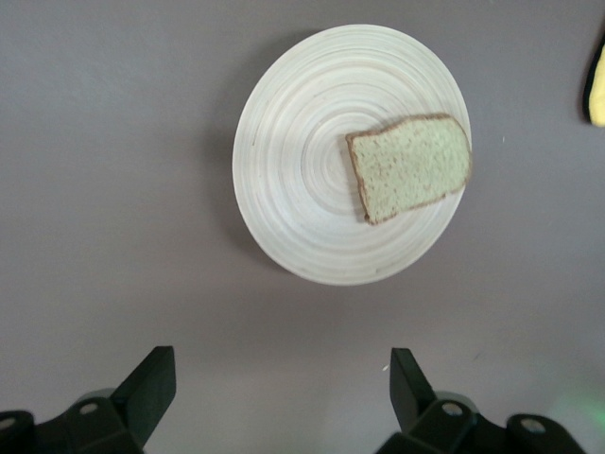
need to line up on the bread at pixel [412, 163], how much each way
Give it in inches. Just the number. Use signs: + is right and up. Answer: +5.6, +4.8
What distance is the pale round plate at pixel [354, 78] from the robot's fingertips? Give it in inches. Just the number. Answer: 14.2
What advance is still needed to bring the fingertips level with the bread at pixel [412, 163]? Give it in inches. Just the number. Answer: 12.0
